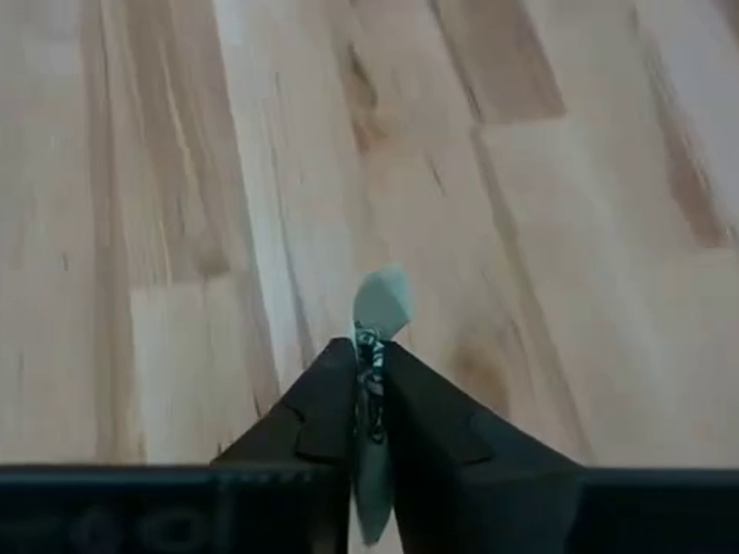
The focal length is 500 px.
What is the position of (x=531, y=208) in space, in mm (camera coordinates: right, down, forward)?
(61, -26, 194)

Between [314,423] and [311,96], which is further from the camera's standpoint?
[311,96]

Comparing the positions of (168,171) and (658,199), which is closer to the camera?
(168,171)

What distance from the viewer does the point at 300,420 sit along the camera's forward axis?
69 mm

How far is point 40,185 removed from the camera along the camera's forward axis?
0.545ft

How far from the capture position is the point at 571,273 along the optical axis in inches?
7.42

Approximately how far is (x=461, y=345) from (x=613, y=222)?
0.260ft

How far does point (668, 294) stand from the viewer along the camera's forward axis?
192mm

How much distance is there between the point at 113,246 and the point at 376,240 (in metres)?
0.092

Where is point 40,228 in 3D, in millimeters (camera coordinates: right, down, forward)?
(-113, -17, 162)

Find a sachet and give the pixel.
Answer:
(381, 305)

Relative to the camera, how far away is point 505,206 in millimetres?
192

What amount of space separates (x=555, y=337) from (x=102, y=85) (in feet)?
0.628

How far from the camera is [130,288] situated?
16.1 cm

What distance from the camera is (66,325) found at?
6.06 inches

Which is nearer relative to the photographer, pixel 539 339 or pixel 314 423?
pixel 314 423

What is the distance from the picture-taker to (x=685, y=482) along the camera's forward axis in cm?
3.6

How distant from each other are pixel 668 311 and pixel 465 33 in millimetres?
137
